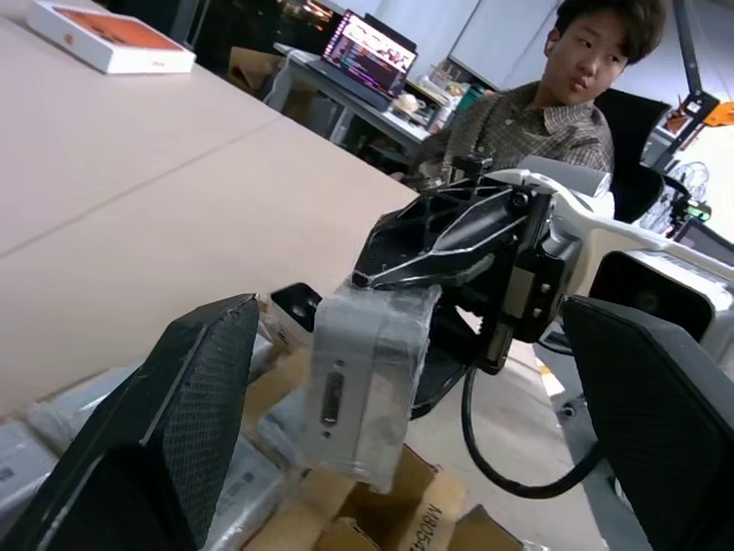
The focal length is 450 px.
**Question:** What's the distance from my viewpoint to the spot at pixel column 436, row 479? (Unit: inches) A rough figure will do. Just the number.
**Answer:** 8

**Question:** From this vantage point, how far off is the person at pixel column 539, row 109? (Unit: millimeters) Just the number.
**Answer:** 994

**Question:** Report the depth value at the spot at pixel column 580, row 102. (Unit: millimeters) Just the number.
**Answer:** 960

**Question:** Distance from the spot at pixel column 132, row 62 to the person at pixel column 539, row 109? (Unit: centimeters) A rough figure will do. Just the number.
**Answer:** 82

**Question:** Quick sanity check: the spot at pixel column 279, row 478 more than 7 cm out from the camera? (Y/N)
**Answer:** Y.

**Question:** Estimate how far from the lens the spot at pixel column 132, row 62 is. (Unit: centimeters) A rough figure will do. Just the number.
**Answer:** 50

